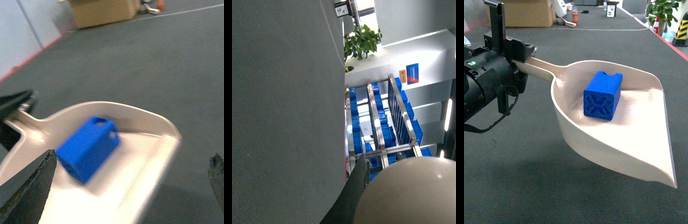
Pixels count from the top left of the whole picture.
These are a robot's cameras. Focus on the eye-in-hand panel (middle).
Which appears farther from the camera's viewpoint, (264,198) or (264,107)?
(264,107)

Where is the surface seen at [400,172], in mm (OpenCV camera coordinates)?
(26, 28, 83)

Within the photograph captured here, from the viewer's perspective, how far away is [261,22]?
368 millimetres

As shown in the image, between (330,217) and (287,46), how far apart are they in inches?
17.94

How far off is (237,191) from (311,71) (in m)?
0.437

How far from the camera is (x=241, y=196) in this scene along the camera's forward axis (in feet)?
0.747

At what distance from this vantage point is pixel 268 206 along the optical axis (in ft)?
0.869

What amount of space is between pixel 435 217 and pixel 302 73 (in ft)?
1.643

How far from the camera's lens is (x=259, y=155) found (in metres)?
0.274

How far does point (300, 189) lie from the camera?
14.19 inches

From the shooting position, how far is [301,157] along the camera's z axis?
39.9cm

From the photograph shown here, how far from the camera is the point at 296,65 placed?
491mm

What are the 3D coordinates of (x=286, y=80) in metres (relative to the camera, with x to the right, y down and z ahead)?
(-0.121, -0.066, 0.414)

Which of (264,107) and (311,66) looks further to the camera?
(311,66)

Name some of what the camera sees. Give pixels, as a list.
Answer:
- silver steel shelf (379, 135)

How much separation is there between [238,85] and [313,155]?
0.253m

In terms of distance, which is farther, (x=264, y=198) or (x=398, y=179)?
(x=264, y=198)

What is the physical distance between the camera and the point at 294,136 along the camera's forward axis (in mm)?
388
